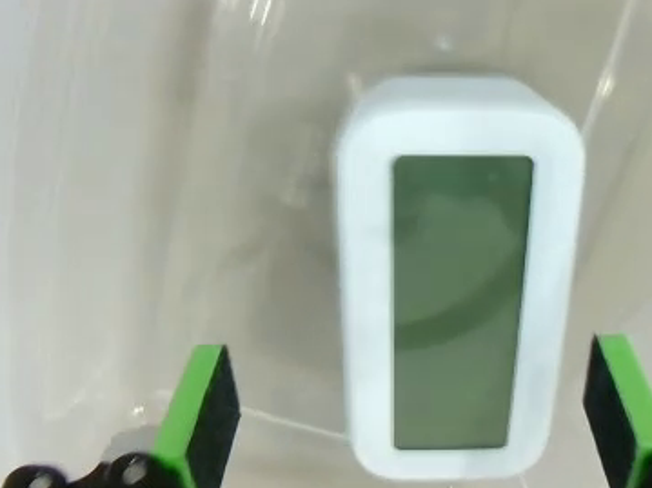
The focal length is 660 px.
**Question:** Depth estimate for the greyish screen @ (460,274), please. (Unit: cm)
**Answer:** 19.5 centimetres

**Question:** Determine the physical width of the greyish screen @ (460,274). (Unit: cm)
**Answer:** 4.0 centimetres

